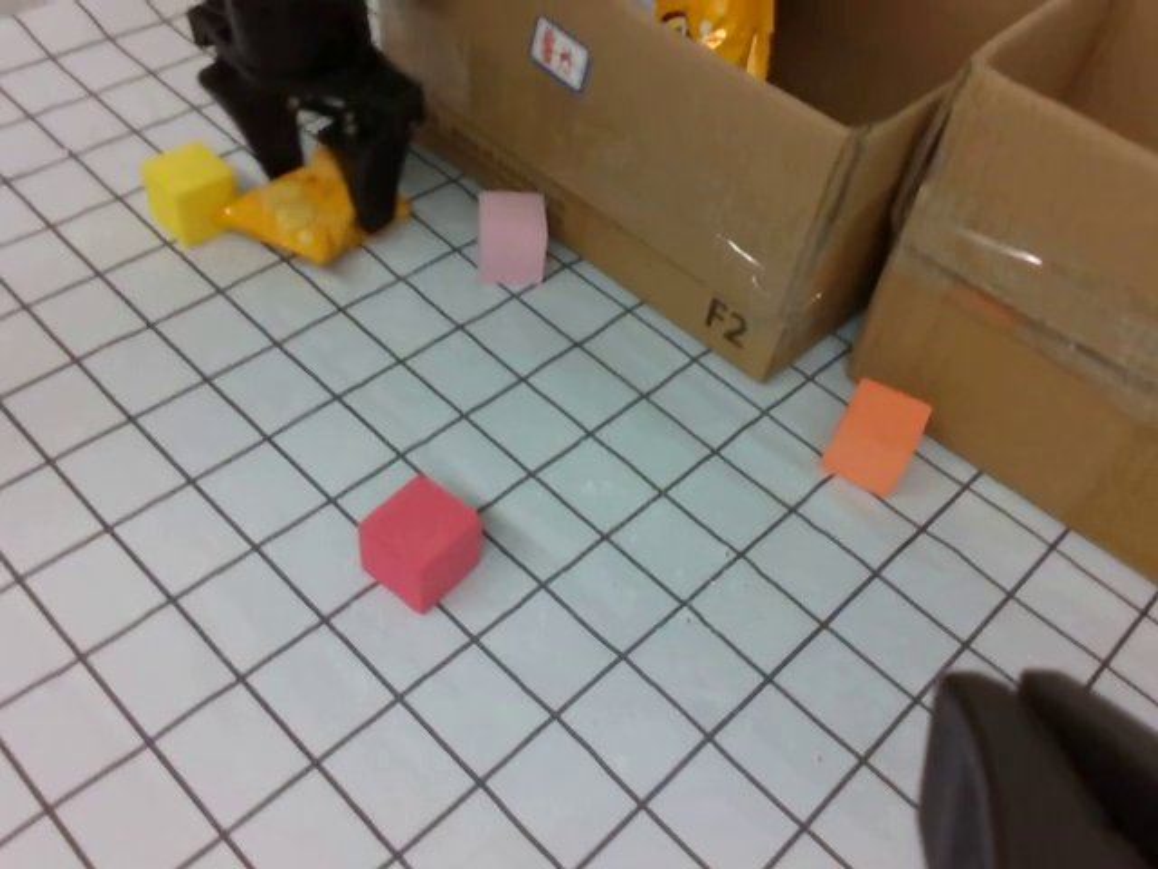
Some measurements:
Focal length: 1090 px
Check whether the red cube measures more than 7.8 centimetres from side to side. Yes or no?
Answer:
No.
